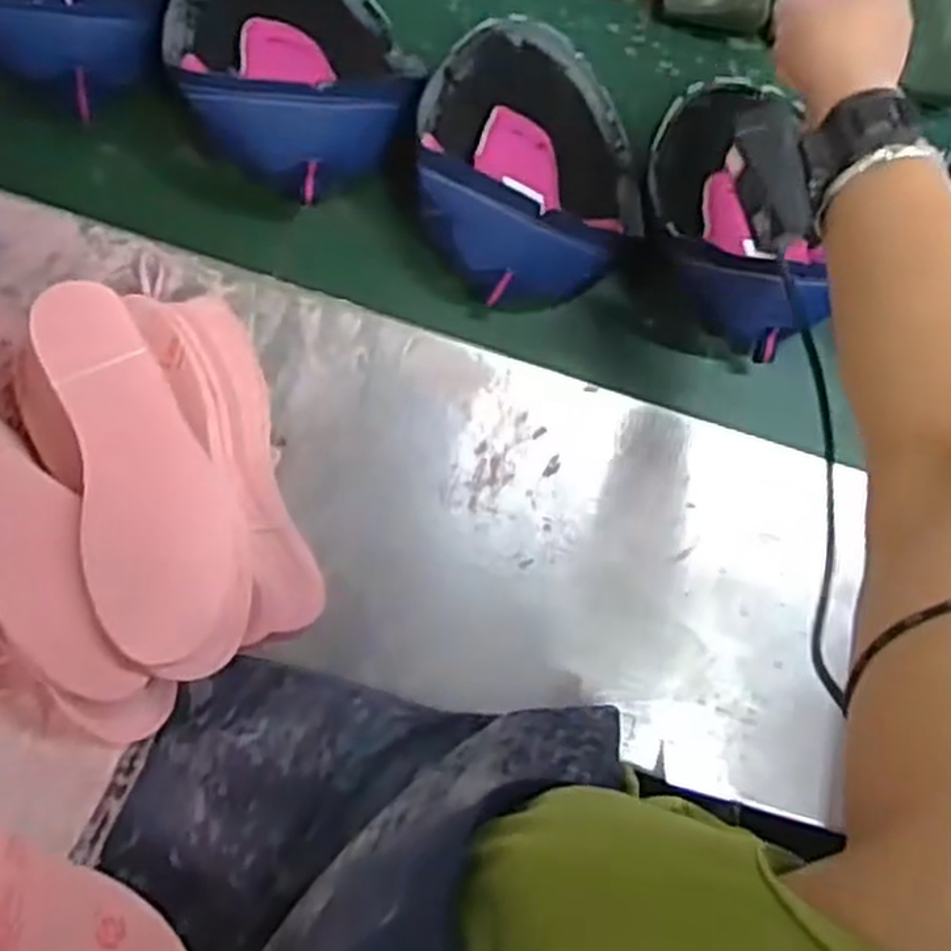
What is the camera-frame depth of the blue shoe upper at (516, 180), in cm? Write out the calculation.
Edges: (525, 16), (525, 310)
Physical size across the view ≈ 19.9 cm
Size in the image = 310 - 16 = 294 px
Focal length ≈ 960 px
Depth = focal length * physical size / size in the image = 960 * 19.9 / 294 = 65.0 cm
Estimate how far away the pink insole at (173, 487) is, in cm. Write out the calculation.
Edges: (84, 280), (173, 663)
Physical size across the view ≈ 21.1 cm
Size in the image = sqrt((173 - 84)^2 + (663 - 280)^2) = 393 px
Depth = focal length * physical size / size in the image = 960 * 21.1 / 393 = 51.5 cm
